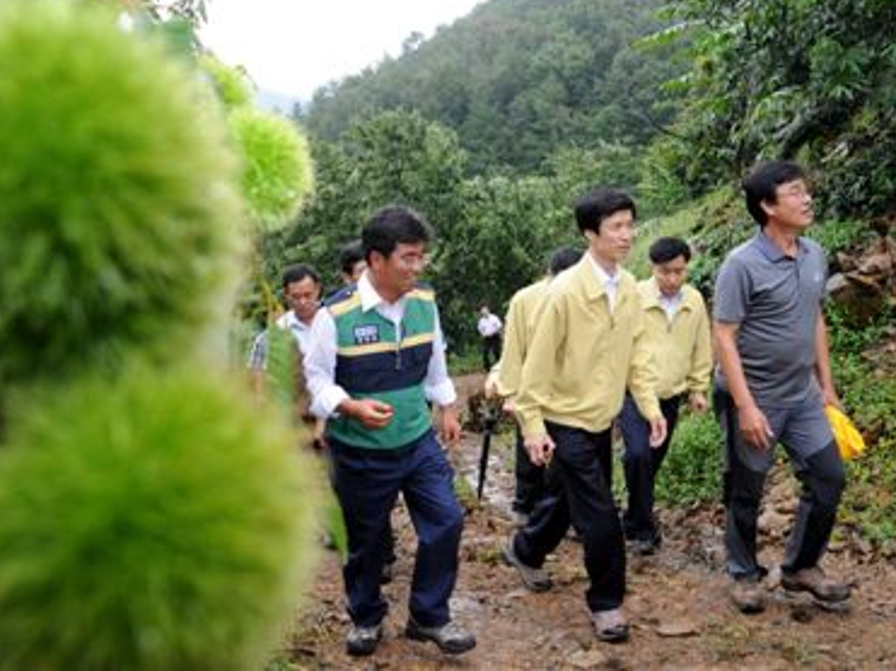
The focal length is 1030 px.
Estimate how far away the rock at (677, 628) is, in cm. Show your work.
Edge pixels: (655, 629), (698, 629)
Physical span ~ 21.8 cm
Span in pixels = 698 - 655 = 43 px
Distance from the camera = focal length * physical span / span in pixels = 1030 * 21.8 / 43 = 522.2 cm
